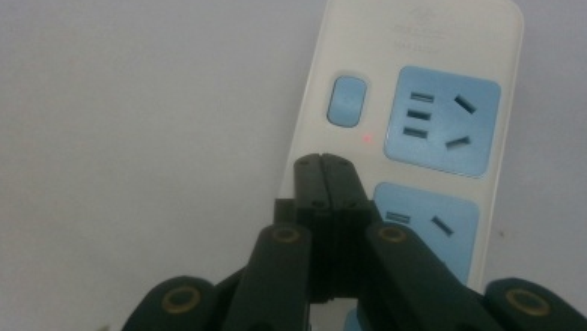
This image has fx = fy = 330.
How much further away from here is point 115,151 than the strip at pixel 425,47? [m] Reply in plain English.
Point 115,151 sits 0.036 metres further back.
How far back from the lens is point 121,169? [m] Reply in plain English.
It's about 0.152 metres away.
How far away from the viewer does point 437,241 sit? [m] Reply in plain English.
Its depth is about 0.108 metres.
